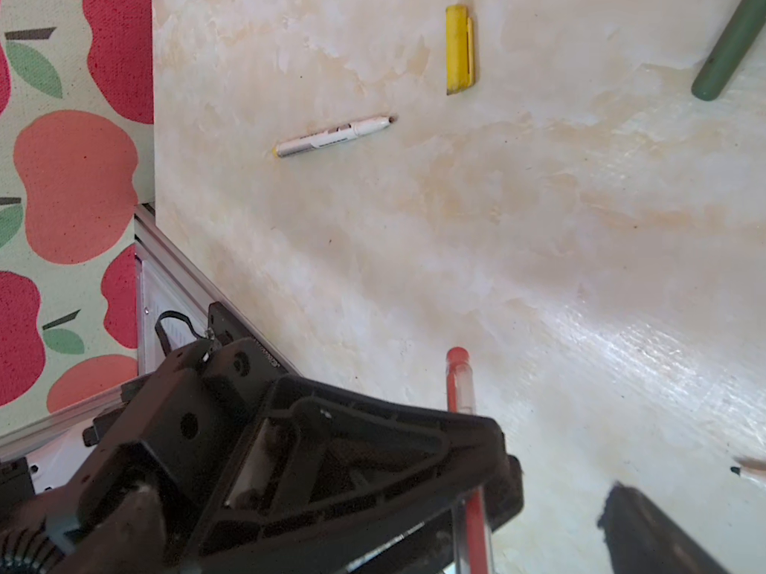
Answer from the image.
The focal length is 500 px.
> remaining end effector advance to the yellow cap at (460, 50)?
Around 21.6 centimetres
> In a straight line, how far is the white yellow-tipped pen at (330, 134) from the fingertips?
Around 27.9 centimetres
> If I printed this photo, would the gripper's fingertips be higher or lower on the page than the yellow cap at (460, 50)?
Lower
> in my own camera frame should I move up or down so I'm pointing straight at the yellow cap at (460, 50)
Up
